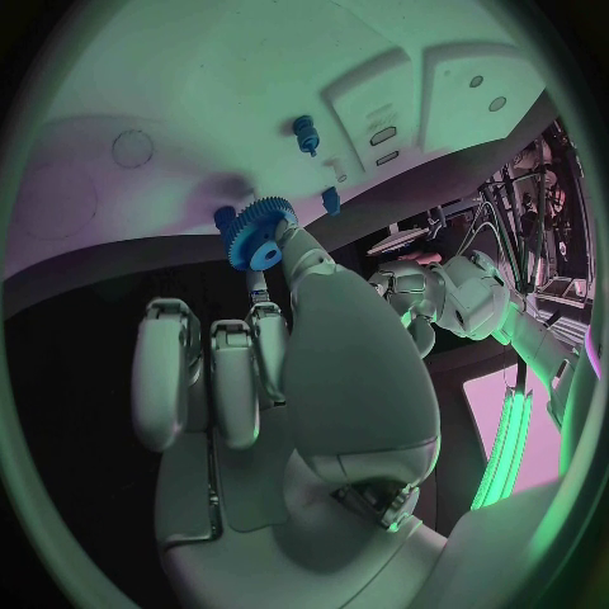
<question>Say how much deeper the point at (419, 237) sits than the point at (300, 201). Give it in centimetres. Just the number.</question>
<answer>111.9</answer>
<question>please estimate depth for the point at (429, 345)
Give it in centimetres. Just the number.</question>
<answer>19.3</answer>
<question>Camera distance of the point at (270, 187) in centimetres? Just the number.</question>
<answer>14.5</answer>
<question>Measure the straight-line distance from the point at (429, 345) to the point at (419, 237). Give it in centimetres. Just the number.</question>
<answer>154.7</answer>
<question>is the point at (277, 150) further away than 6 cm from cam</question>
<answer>yes</answer>
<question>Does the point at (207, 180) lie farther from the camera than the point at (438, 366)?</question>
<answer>no</answer>
